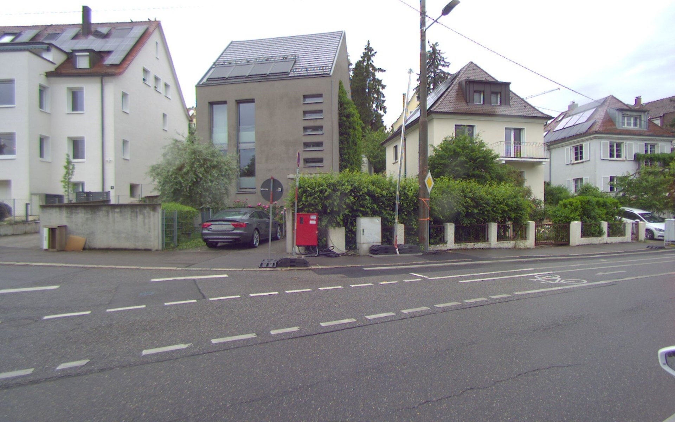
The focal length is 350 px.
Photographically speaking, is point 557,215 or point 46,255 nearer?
point 46,255

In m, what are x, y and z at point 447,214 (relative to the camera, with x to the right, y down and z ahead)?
(4.34, 0.03, 13.99)

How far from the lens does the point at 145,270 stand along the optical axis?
7.73 metres

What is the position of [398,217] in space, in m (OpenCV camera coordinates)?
(2.15, 0.13, 12.67)

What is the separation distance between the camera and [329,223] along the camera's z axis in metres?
11.4

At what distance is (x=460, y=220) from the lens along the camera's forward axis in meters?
14.2

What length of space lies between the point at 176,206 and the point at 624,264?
48.5 ft

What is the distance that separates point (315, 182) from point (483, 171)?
10415 mm

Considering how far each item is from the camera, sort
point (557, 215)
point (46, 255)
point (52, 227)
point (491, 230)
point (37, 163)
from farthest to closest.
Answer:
point (37, 163)
point (557, 215)
point (491, 230)
point (52, 227)
point (46, 255)

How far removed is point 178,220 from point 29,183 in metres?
14.6

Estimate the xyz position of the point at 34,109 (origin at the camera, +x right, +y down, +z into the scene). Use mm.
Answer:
(-18543, -6070, 21028)

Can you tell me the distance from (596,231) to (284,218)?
55.7 feet

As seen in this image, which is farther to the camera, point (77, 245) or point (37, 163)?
point (37, 163)

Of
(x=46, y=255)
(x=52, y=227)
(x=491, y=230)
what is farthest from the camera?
(x=491, y=230)

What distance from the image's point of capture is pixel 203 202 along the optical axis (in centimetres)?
1487

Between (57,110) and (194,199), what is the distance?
12768 mm

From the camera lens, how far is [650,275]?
28.2 feet

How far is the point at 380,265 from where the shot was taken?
9.16 meters

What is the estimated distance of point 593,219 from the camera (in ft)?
60.4

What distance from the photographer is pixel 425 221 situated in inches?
496

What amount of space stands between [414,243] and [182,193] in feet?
33.4

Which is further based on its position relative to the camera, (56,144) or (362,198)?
(56,144)

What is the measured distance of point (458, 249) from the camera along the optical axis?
12.7 m
